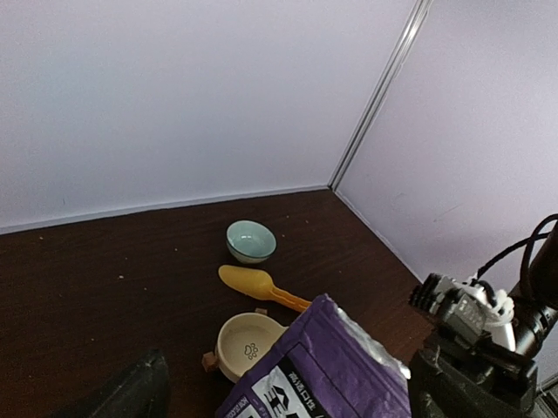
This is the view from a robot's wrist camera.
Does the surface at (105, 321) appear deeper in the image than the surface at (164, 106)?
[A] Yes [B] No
B
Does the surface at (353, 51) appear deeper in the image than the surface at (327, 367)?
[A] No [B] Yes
B
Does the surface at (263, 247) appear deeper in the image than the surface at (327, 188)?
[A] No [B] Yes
A
